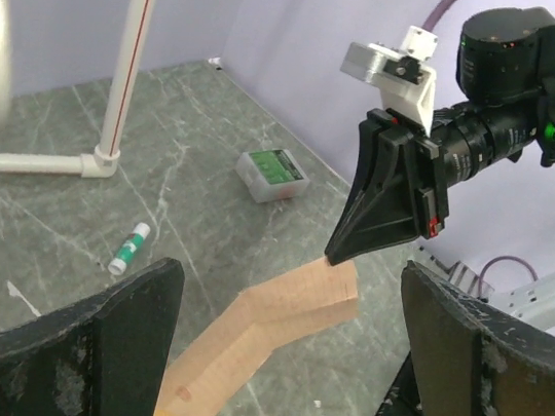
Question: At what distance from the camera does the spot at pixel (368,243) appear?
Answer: about 37.4 centimeters

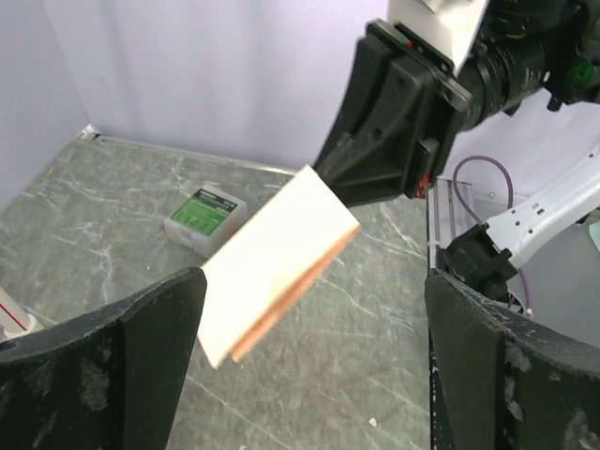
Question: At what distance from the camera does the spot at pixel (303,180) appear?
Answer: about 24.6 centimeters

